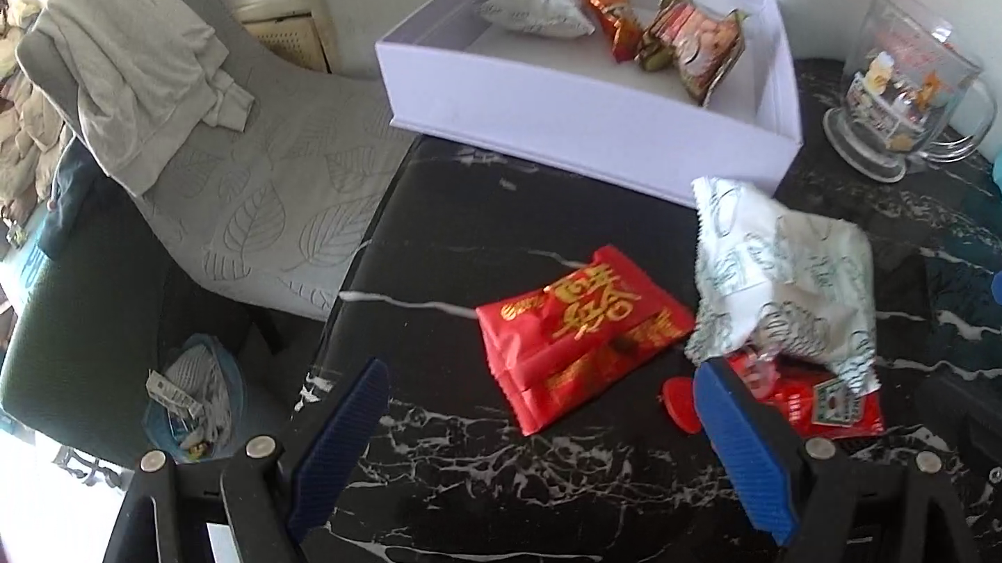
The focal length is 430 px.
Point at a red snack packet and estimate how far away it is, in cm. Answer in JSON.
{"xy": [558, 343], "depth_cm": 15.3}
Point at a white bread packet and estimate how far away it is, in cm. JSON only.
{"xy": [782, 281], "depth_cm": 13.7}
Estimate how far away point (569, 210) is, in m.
0.214
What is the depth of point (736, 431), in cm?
8.3
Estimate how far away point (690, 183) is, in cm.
20.5
